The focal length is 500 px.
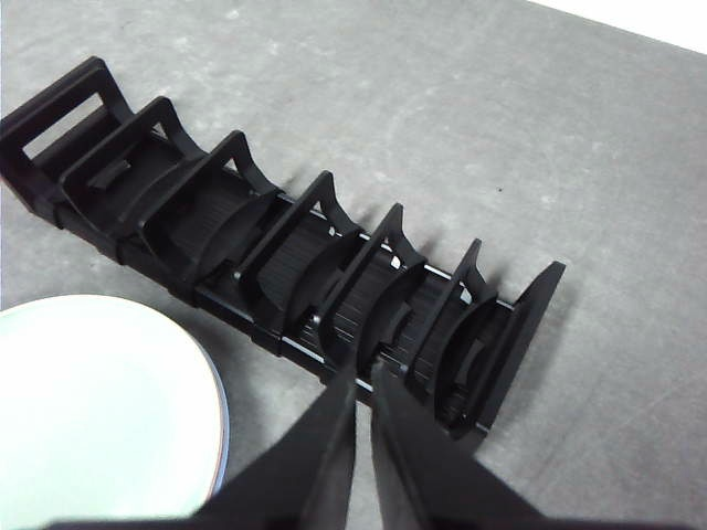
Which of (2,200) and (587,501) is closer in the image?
(587,501)

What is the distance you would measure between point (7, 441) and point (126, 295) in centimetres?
11.9

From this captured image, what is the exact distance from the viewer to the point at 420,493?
2.77 inches

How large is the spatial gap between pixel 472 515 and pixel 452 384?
0.268m

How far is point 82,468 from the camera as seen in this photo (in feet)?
0.999

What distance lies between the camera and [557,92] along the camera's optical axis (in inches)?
19.72

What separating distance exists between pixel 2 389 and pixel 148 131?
216 millimetres

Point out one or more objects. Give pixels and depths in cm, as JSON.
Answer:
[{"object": "green plate", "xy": [99, 409], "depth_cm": 32.4}, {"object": "rack", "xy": [276, 271], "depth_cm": 36.9}]

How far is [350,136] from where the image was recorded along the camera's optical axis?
47.1cm

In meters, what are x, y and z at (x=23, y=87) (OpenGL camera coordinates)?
(-0.346, 0.180, -0.510)

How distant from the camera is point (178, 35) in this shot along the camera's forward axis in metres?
0.557

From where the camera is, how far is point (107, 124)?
0.418 meters

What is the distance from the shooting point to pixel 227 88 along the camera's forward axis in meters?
0.510

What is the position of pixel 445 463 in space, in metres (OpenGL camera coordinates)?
(0.013, -0.031, -0.078)

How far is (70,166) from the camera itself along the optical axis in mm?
401

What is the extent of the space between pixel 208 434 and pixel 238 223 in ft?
0.497

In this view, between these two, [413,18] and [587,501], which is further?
[413,18]
